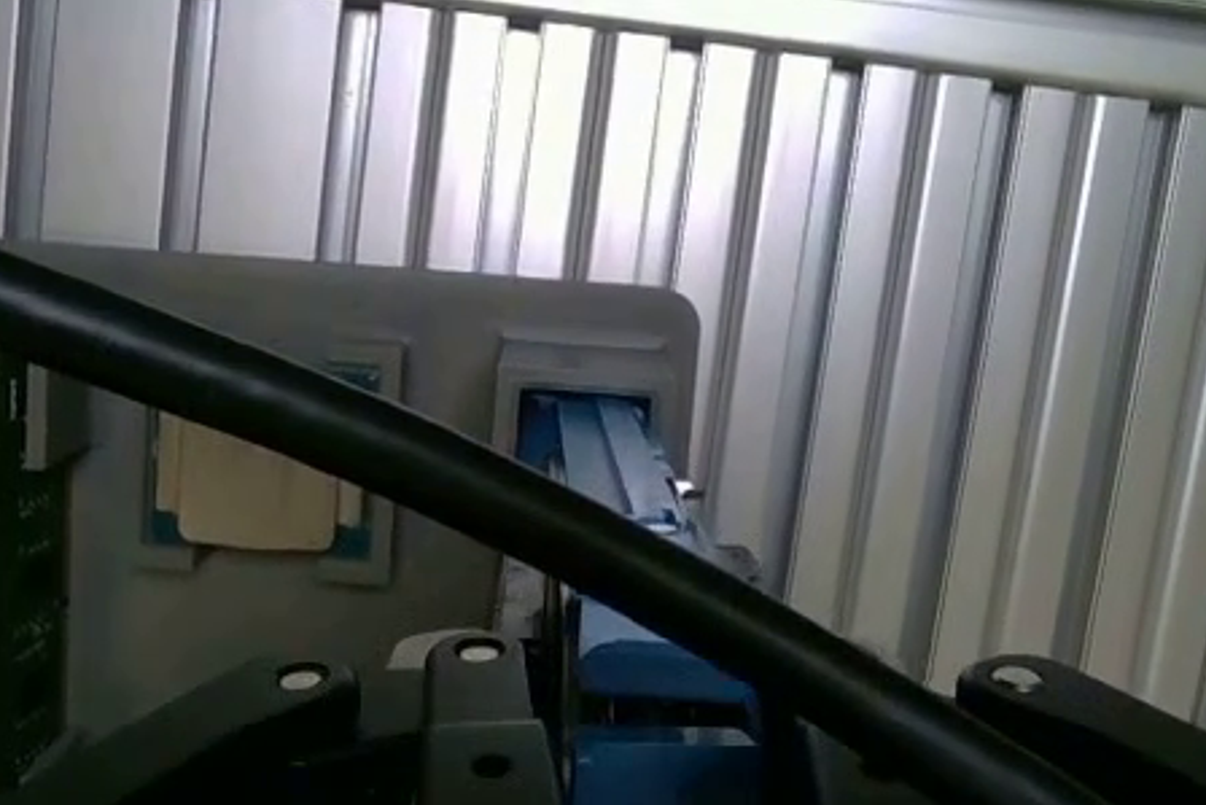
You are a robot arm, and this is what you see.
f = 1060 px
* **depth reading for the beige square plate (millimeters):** 247
